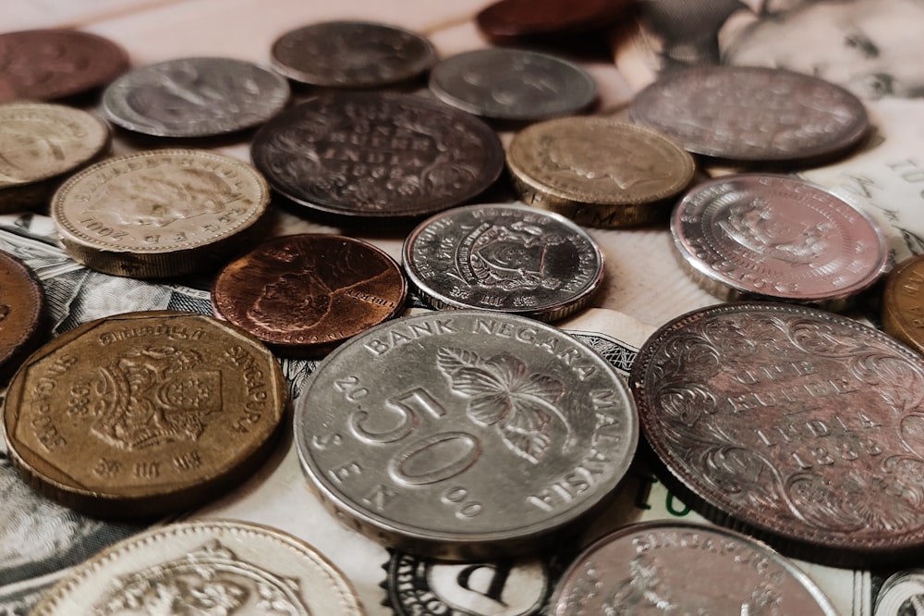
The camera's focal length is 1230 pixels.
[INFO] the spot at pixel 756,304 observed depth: 4.8 inches
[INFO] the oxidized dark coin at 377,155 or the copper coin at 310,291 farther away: the oxidized dark coin
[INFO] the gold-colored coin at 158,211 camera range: 5.0 inches
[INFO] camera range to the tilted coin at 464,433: 4.2 inches
